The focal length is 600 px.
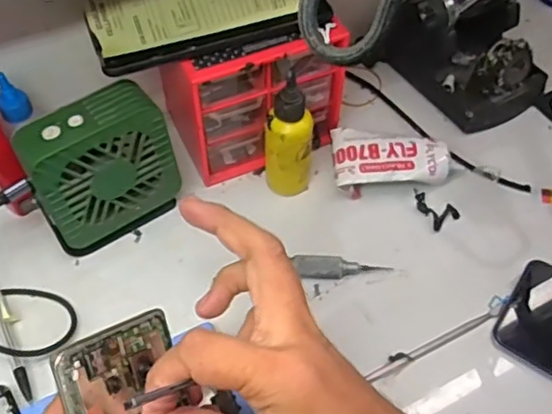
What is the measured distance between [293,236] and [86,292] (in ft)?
0.524

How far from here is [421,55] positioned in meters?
0.531

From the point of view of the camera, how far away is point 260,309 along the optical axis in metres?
0.289

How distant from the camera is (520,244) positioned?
47.1 centimetres

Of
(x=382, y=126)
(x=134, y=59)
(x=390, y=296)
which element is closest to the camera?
(x=134, y=59)

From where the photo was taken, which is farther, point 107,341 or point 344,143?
point 344,143

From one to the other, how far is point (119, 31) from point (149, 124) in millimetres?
68

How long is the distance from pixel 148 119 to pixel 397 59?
26.4 centimetres

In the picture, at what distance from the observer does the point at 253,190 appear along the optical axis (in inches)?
19.64

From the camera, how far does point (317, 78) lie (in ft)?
1.545

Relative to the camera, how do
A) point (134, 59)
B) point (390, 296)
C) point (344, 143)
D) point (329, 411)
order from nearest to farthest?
point (329, 411) < point (134, 59) < point (390, 296) < point (344, 143)

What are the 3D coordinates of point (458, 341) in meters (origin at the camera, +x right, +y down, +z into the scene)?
(0.125, 0.091, 0.418)

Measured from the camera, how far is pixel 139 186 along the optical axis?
43.9 cm

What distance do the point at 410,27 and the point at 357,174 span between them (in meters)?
0.142

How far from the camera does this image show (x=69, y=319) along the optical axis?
42.6cm

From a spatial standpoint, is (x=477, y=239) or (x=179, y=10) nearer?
(x=179, y=10)

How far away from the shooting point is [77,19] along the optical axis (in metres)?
0.435

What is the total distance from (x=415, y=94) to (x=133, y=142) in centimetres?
28.3

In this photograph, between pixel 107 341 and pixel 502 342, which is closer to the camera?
pixel 107 341

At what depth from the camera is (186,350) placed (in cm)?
27.0

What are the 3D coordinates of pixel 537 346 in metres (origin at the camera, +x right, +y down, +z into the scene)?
(0.176, 0.093, 0.412)

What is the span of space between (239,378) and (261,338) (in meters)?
0.027

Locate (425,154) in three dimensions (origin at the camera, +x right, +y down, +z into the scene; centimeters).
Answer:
(12.0, -4.3, 48.0)
